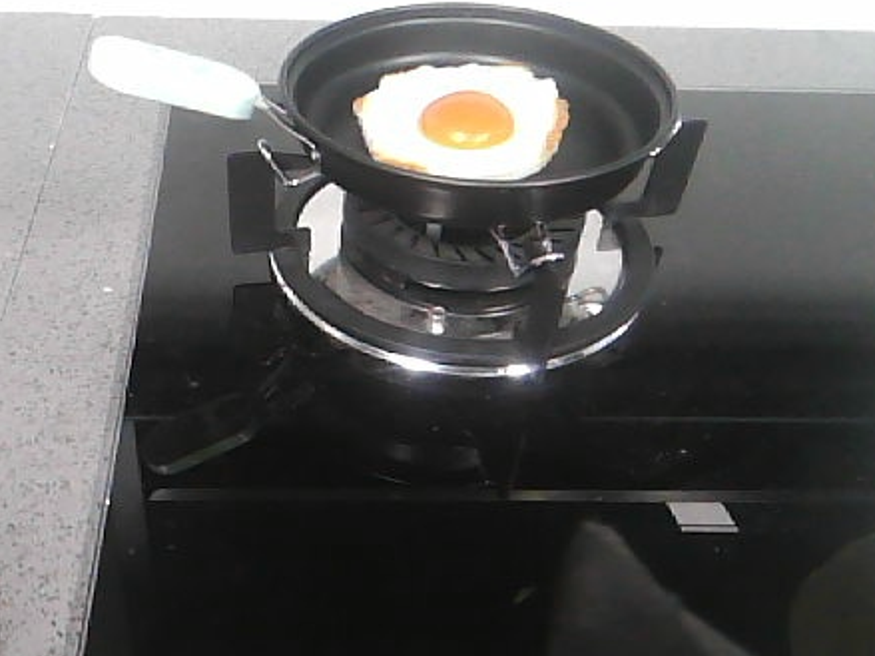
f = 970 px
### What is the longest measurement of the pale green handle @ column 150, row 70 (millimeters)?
65

